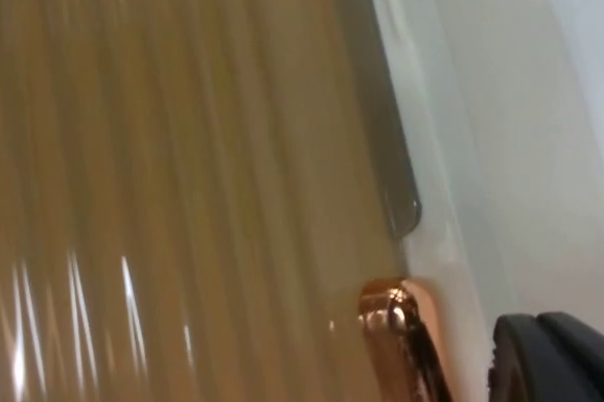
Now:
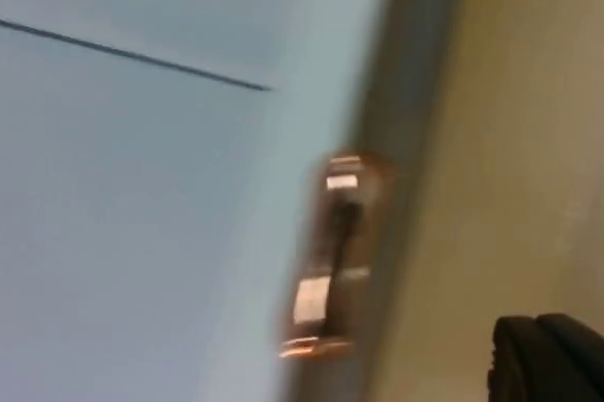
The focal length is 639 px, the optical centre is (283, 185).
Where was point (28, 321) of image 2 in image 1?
out of view
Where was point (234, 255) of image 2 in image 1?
out of view
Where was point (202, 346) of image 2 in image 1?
out of view
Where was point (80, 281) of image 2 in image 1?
out of view
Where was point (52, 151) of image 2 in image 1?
out of view
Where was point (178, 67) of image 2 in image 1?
out of view
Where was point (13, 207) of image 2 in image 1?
out of view
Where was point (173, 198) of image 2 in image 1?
out of view
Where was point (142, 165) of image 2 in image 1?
out of view
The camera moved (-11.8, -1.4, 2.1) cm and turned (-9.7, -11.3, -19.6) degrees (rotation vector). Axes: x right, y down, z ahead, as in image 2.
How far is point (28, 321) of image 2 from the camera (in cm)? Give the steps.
Same point in image 1: out of view, so can't triangulate
Depth by eye ≈ 38.6 cm
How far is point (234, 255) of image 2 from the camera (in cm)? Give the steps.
Same point in image 1: out of view, so can't triangulate
Depth by eye ≈ 44.5 cm
